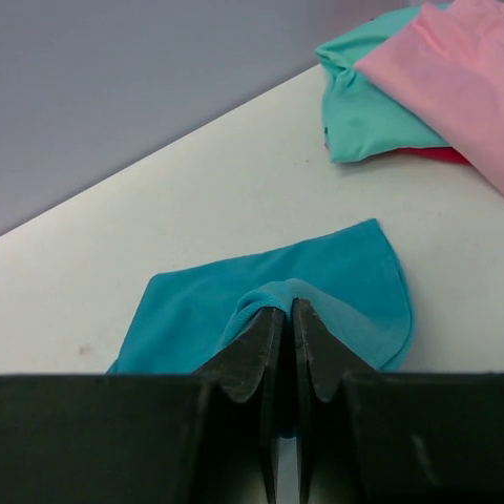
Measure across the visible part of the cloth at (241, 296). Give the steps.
Physical size: about 30.6 cm
Edge pixels: (142, 298), (407, 294)
Apparent size = sqrt((407 - 142)^2 + (298 - 294)^2) = 265 px
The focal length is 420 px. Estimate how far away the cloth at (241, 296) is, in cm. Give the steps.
Depth = focal length * physical size / apparent size = 420 * 30.6 / 265 = 48.5 cm
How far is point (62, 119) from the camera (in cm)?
53.6
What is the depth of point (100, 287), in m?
0.523
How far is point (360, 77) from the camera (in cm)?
54.9
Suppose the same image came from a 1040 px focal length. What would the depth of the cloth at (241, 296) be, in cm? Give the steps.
Depth = focal length * physical size / apparent size = 1040 * 30.6 / 265 = 120.1 cm
